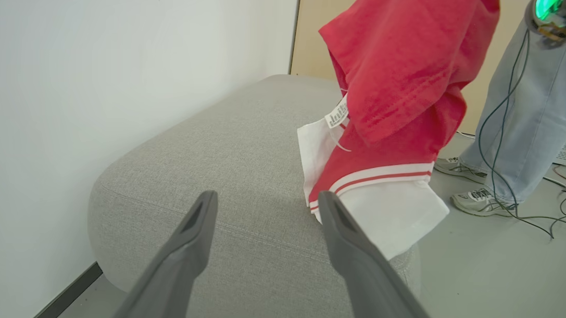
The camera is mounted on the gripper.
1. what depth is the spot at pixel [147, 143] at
0.472 meters.
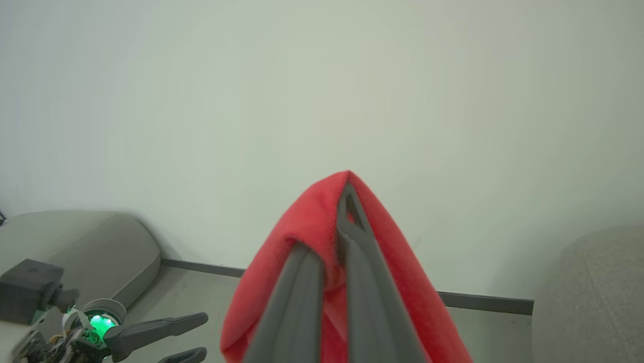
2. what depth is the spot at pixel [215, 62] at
0.522 meters.
